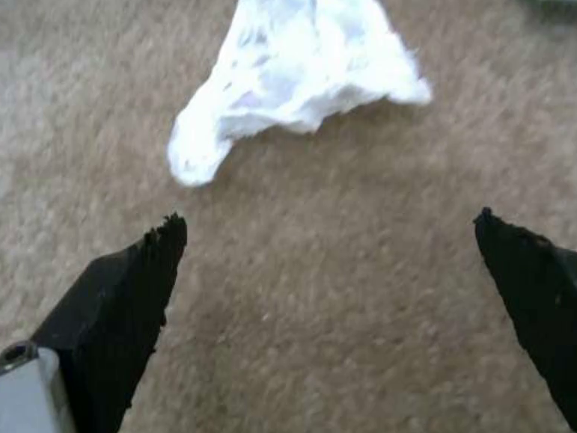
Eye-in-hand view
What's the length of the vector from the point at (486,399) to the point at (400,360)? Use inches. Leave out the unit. 1.0
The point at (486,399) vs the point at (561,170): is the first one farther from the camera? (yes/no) No.
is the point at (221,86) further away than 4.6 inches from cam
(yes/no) Yes.
